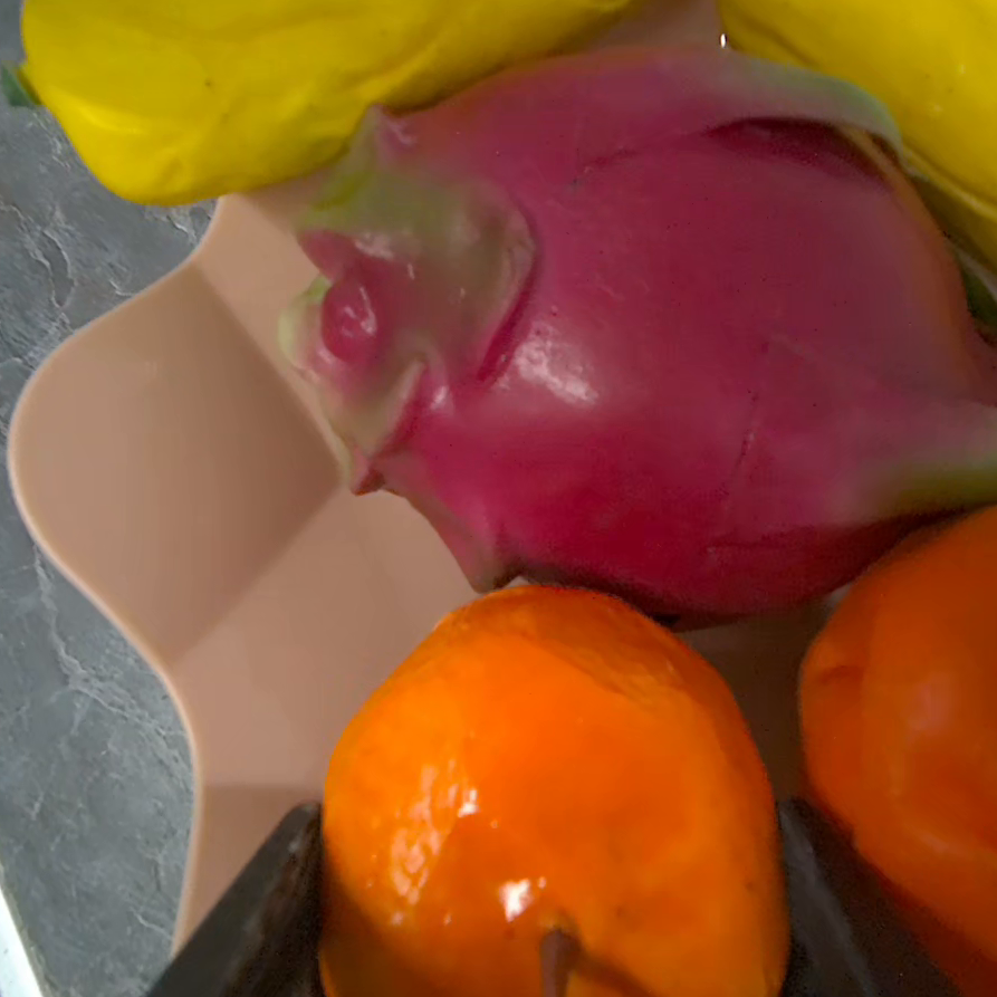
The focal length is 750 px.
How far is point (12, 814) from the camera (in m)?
0.175
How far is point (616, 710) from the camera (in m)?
0.085
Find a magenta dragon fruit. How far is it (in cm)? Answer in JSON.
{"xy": [635, 341], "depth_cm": 9.2}
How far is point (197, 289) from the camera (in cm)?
14.3
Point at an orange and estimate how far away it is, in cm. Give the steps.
Pixel: (546, 778)
Endpoints: (327, 856), (778, 858)
Size in the image = √((778 − 327)² + (858 − 856)²) = 451 px
True size ≈ 5.0 cm
Distance = focal length × true size / size in the image = 750 × 5.0 / 451 = 8.3 cm
